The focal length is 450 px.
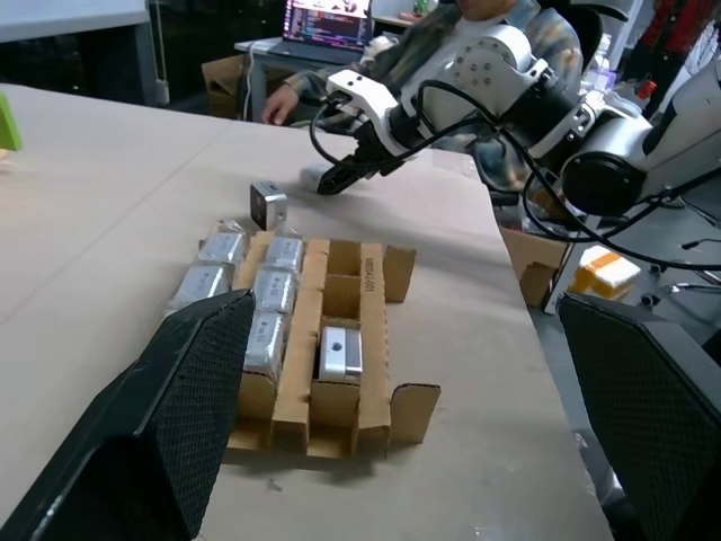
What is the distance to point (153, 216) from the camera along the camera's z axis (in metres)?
0.450

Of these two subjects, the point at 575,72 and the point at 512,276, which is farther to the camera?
the point at 575,72

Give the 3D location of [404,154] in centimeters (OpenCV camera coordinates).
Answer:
(4.6, -12.1, 44.6)

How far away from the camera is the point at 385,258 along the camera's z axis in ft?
1.164

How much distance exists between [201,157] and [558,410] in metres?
0.520

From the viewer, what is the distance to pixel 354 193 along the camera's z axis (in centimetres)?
54.6

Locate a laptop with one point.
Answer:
(328, 24)

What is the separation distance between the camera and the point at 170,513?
64 mm

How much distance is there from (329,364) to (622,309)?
0.179 m

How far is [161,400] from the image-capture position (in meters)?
0.061

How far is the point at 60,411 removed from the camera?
260 millimetres

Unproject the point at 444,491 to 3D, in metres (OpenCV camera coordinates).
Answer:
(0.047, 0.120, 0.244)

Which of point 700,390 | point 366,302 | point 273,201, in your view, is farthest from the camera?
point 273,201

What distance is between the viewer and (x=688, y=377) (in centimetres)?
6.4

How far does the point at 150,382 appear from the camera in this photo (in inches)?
2.49

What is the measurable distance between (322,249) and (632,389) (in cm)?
29.5

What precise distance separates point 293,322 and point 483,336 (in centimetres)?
15.8

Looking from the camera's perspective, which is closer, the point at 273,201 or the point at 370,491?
the point at 370,491
